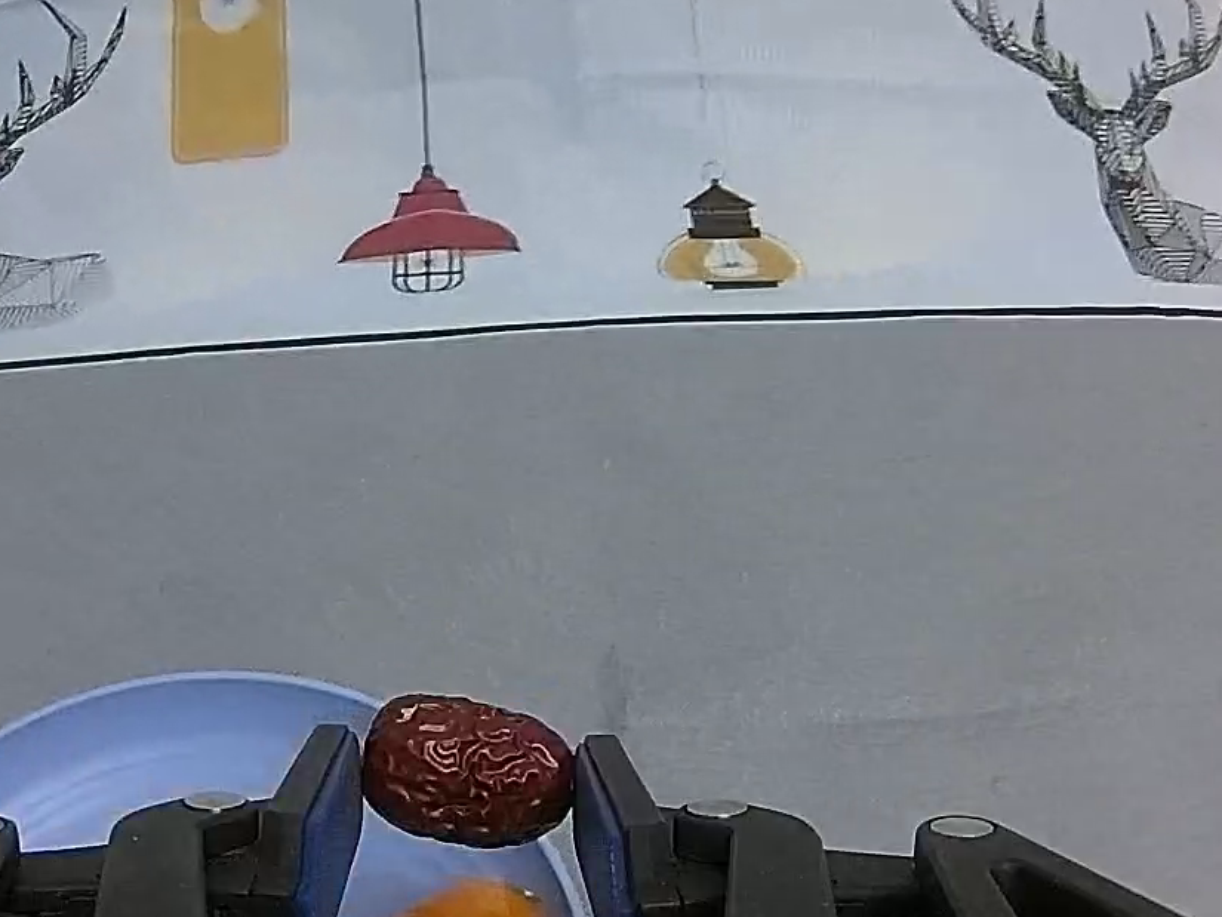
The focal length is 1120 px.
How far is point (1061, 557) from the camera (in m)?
0.341
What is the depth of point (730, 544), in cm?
36.3
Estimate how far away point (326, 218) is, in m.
0.517
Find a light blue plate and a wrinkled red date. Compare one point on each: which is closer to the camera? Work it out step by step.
Light blue plate: at (95, 759), depth: about 29.8 cm
Wrinkled red date: at (458, 772), depth: about 13.5 cm
Compare the depths: 13.5 < 29.8
Closer to the camera: wrinkled red date
